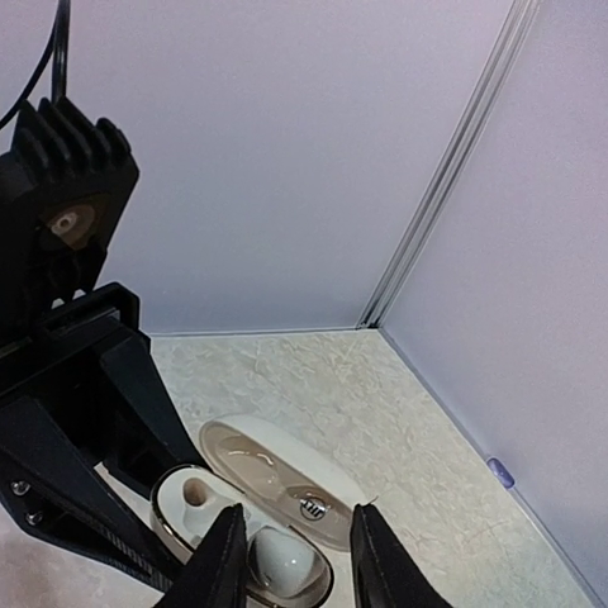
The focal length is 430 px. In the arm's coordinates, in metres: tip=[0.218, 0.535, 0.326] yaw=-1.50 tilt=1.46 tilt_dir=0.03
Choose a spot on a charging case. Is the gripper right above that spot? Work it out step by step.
Charging case: at (289, 488)
Where the gripper would land: (291, 535)
Gap right in the image ≈ -0.001 m
Gap up in the image ≈ 0.013 m
Image right, in the arm's axes = (cos(yaw), sin(yaw)) = (cos(-1.50), sin(-1.50)) = (0.071, -0.997)
Image up, in the arm's axes = (-sin(yaw), cos(yaw)) = (0.997, 0.071)
Move = gap right × image right + gap up × image up = -0.001 × (0.071, -0.997) + 0.013 × (0.997, 0.071) = (0.013, 0.002) m
Goal = tip + move = (0.218, 0.535) + (0.013, 0.002) = (0.231, 0.537) m
Length of the move = √(0.013² + 0.002²) = 0.013 m
Lined up (within 0.02 m)? 0.013 < 0.02, so yes
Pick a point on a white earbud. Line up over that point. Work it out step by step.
White earbud: at (284, 564)
Where the gripper would land: (291, 535)
Gap right in the image ≈ -0.002 m
Gap up in the image ≈ -0.008 m
Image right, in the arm's axes = (cos(yaw), sin(yaw)) = (cos(-1.50), sin(-1.50)) = (0.071, -0.997)
Image up, in the arm's axes = (-sin(yaw), cos(yaw)) = (0.997, 0.071)
Move = gap right × image right + gap up × image up = -0.002 × (0.071, -0.997) + (-0.008) × (0.997, 0.071) = (-0.008, 0.001) m
Goal = tip + move = (0.218, 0.535) + (-0.008, 0.001) = (0.210, 0.536) m
Length of the move = √((-0.008)² + 0.001²) = 0.008 m
Lined up to begin with (within 0.02 m)? 0.008 < 0.02, so yes
